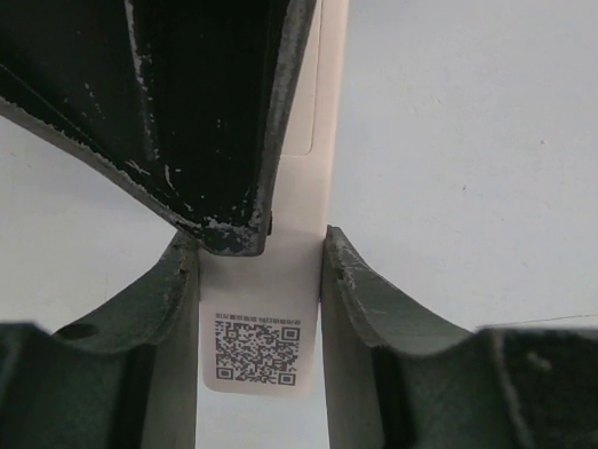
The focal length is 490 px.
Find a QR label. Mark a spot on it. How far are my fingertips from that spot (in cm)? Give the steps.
Where the fingertips would meet: pixel (269, 238), depth ~ 14.9 cm
QR label: pixel (258, 340), depth ~ 14.4 cm
Forward = object depth - fingertip depth = 14.4 - 14.9 = -0.5 cm
Right of the fingertips ~ -0.3 cm
Down from the fingertips ~ 3.0 cm
Straight-line distance = sqrt(forward**2 + right**2 + down**2) = sqrt((-0.5)**2 + (-0.3)**2 + 3.0**2) = 3.1 cm
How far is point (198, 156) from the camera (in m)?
0.092
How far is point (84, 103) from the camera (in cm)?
8.4
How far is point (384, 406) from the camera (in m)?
0.065
